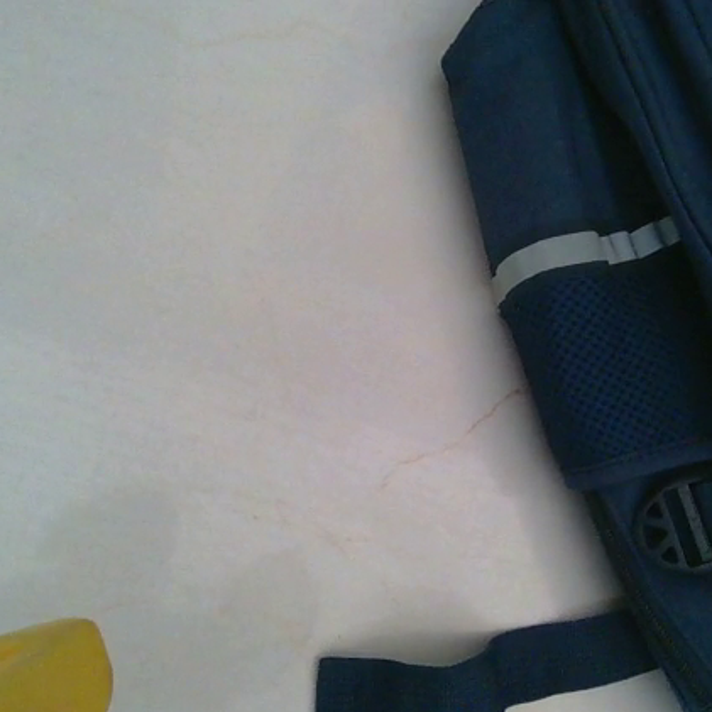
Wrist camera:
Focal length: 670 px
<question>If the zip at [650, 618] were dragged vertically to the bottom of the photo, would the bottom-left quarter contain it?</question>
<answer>No</answer>
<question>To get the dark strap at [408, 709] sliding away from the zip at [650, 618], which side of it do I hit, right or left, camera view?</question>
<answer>Right</answer>
